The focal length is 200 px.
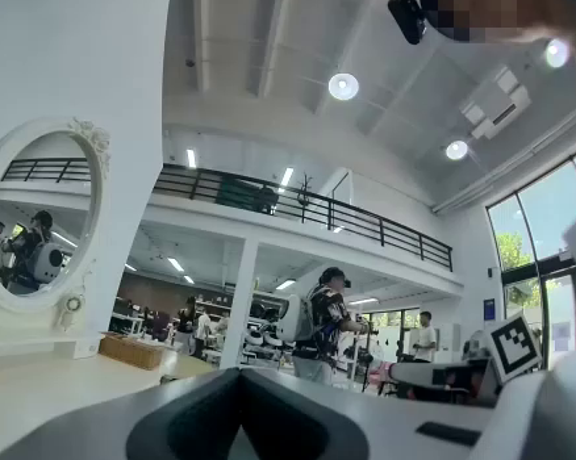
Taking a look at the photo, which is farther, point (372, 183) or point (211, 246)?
point (372, 183)

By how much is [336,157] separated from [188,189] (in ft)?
11.76

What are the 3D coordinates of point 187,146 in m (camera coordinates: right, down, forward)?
(-2.457, -2.262, 4.595)

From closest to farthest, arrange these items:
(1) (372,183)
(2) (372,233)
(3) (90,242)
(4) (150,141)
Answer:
(3) (90,242) < (4) (150,141) < (2) (372,233) < (1) (372,183)

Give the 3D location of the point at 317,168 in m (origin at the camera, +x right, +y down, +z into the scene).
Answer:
(0.795, -1.603, 5.338)

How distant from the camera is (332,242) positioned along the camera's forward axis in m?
3.83

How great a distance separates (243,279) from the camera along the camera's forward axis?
2.96 metres

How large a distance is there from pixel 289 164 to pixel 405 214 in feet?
11.00

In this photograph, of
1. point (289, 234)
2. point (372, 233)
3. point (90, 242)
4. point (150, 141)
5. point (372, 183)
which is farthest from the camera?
point (372, 183)

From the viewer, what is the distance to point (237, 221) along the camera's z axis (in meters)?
3.34

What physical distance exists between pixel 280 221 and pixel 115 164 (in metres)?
3.01

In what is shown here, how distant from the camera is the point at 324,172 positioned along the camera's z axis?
5424mm

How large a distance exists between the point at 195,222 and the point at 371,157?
479.4 cm

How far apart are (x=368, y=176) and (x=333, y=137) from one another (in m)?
1.33

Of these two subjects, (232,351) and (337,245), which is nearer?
(232,351)

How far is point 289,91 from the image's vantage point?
194.08 inches

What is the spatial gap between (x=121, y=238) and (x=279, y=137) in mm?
4506

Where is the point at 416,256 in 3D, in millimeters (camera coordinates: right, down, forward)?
(3184, 551, 4700)

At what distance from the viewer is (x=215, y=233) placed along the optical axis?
10.480ft

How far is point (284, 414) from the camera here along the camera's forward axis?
59mm

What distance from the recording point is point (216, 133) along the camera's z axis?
172.18 inches

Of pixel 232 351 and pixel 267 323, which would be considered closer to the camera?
pixel 232 351

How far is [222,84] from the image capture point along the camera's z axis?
459.7 cm
